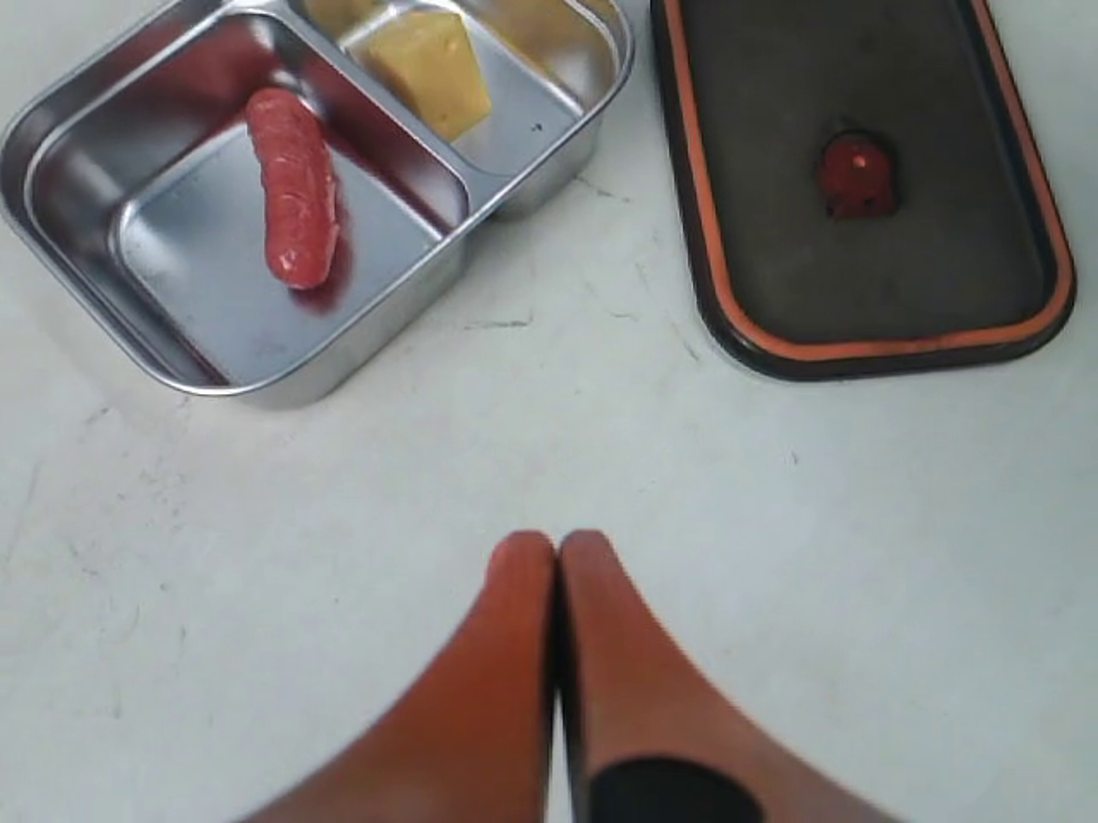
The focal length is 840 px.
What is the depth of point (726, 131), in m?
0.376
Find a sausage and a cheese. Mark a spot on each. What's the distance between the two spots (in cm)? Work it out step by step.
Sausage: pixel (287, 138), depth ≈ 34.5 cm
Cheese: pixel (421, 55), depth ≈ 34.1 cm
Gap in the image plane ≈ 6.4 cm
Depth gap = 34.5 − 34.1 = 0.4 cm
Straight-line distance = √(gap in the image plane² + depth gap²) = √(6.4² + 0.4²) = 6.4 cm
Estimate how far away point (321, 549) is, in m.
0.315
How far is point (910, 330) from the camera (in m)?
0.345
